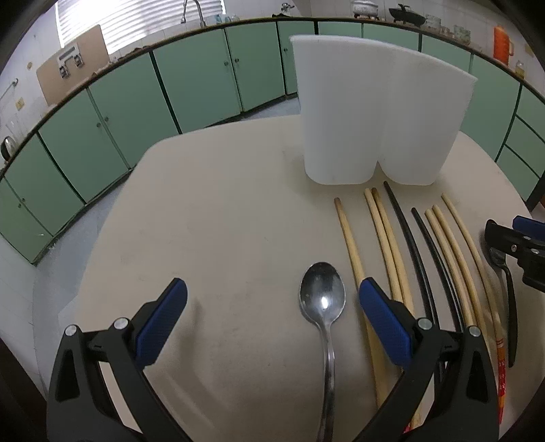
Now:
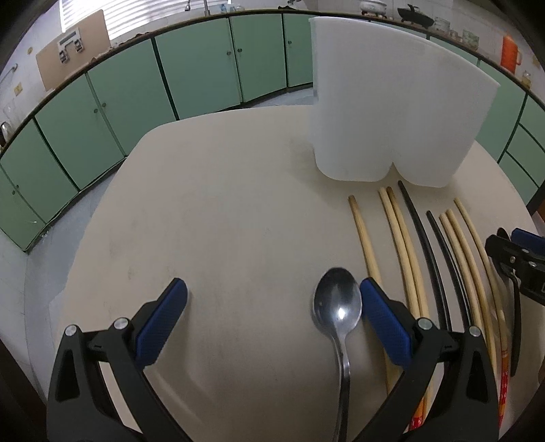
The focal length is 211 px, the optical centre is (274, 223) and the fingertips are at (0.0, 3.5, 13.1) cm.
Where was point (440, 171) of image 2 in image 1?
[425, 169]
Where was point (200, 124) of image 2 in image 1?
[200, 137]
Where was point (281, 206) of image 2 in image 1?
[274, 211]
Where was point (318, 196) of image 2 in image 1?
[307, 200]
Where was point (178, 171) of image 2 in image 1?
[181, 183]
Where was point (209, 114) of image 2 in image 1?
[209, 128]
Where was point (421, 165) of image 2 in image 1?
[405, 165]
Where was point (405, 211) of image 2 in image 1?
[390, 210]
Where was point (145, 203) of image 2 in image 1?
[151, 213]
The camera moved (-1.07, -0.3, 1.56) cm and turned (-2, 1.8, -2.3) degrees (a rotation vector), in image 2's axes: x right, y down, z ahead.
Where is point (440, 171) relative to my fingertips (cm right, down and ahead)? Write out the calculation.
Match in image 1: (425, 169)
Lens distortion: too large to triangulate
Estimated depth ≈ 13.8 cm
Right of the camera ≈ 14.6 cm
Down from the camera ≈ -4.6 cm
Offset = (right, down, depth) - fingertips = (14.6, -4.6, 13.8) - (0.0, 3.5, 13.1) = (14.6, -8.1, 0.7) cm
Would the fingertips close on that exact spot? no
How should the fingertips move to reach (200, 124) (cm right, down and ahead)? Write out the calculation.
Match in image 1: (200, 137)
Lens distortion: too large to triangulate
Estimated depth ≈ 24.1 cm
Right of the camera ≈ -9.6 cm
Down from the camera ≈ -13.0 cm
Offset = (right, down, depth) - fingertips = (-9.6, -13.0, 24.1) - (0.0, 3.5, 13.1) = (-9.6, -16.5, 11.0) cm
Would the fingertips close on that exact spot? no
